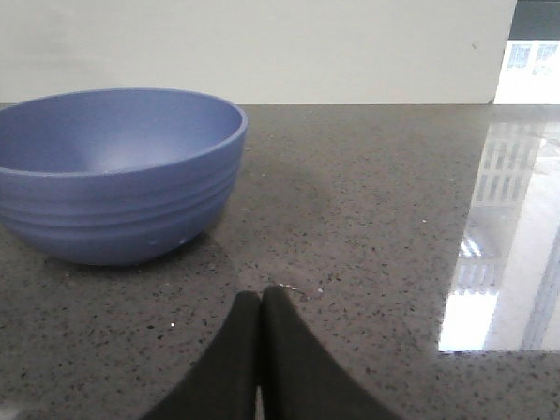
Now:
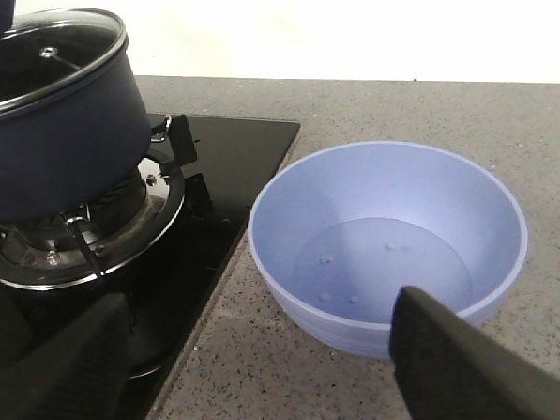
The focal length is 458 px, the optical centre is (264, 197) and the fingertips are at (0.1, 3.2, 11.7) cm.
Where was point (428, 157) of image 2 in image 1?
[171, 98]
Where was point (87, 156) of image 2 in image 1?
out of view
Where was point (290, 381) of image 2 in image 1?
[9, 314]
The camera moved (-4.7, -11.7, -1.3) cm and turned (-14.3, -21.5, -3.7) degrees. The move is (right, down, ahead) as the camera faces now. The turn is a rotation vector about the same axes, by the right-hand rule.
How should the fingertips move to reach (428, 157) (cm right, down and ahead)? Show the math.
Match in image 1: (171, 98)
Lens distortion: small
Corrected for the turn = (171, 98) rotated by (14.3, 21.5, 3.7) degrees = (356, -33)
Shift in y = -33 - 157 = -190 px
Pixels from centre = -33 - 197 = -230 px
Depth = (focal length * move down - pixels from centre * move ahead) / shift = (458 * (-11.7) - (-230) * (-1.3)) / (-190) = (-5358.6 - 299) / (-190) = -5657.6 / (-190) = 29.8 cm
Right of the camera = (x - centre x) * depth / focal length = (428 - 264) * 29.8 / 458 = 10.7 cm
Down from the camera = (y - centre y) * depth / focal length = (157 - 197) * 29.8 / 458 = -2.6 cm
Offset = (right, down, depth) - fingertips = (10.7, -2.6, 29.8) - (0.1, 3.2, 11.7) = (10.6, -5.8, 18.1) cm
Between the fingers? no
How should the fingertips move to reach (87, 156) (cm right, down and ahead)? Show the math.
Match in image 1: out of view, so can't triangulate
Depth: about 30.5 cm
Right of the camera = (x - centre x) * depth / focal length = (87 - 264) * 30.5 / 458 = -11.8 cm
Down from the camera = (y - centre y) * depth / focal length = (156 - 197) * 30.5 / 458 = -2.7 cm
Offset = (right, down, depth) - fingertips = (-11.8, -2.7, 30.5) - (0.1, 3.2, 11.7) = (-11.9, -5.9, 18.8) cm
Between the fingers? no
